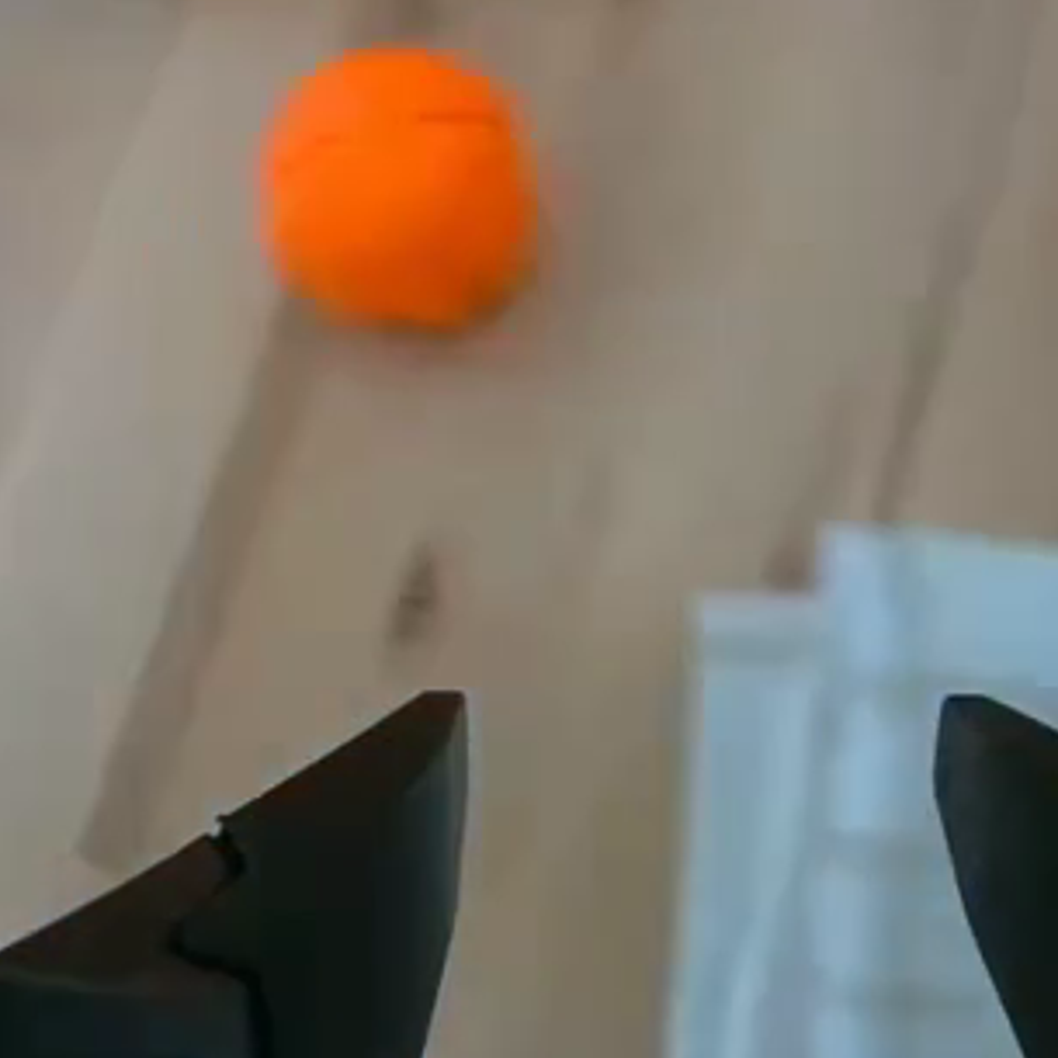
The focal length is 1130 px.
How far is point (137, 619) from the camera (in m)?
0.225
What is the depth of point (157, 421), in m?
0.231
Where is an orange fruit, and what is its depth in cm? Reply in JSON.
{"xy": [397, 189], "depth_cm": 19.7}
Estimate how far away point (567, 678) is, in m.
0.218
